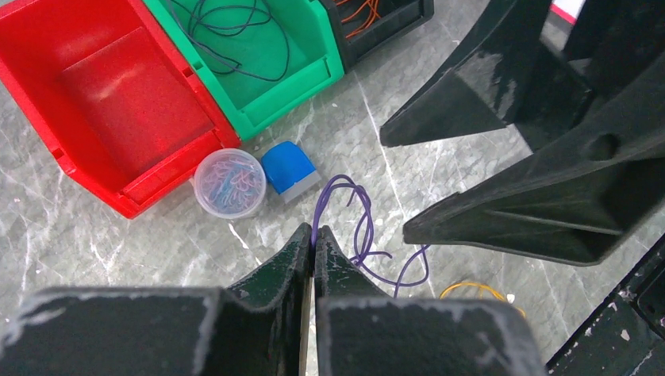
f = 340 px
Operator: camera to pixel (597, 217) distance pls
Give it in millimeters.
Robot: 130 millimetres
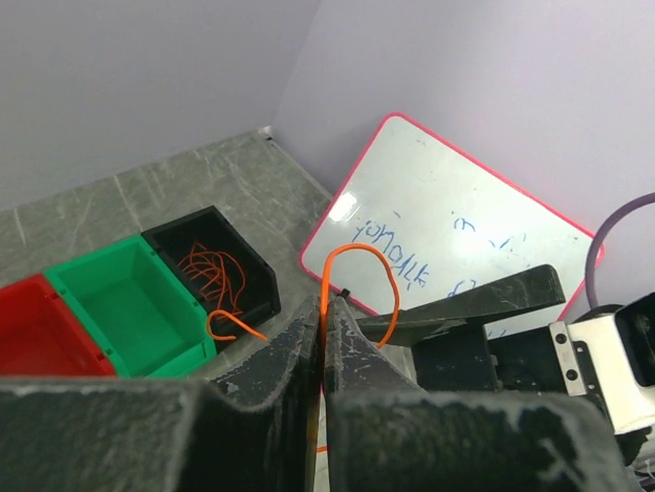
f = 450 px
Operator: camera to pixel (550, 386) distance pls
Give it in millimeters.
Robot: 242 millimetres
